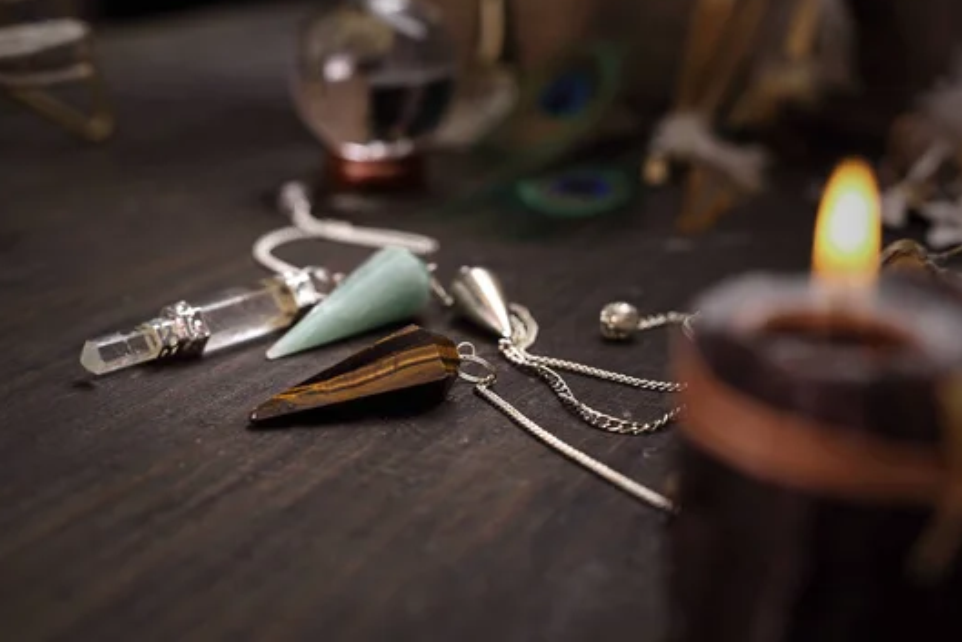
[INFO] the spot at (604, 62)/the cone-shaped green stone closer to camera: The cone-shaped green stone
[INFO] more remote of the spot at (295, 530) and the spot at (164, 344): The spot at (164, 344)
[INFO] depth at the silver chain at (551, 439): 0.329 metres
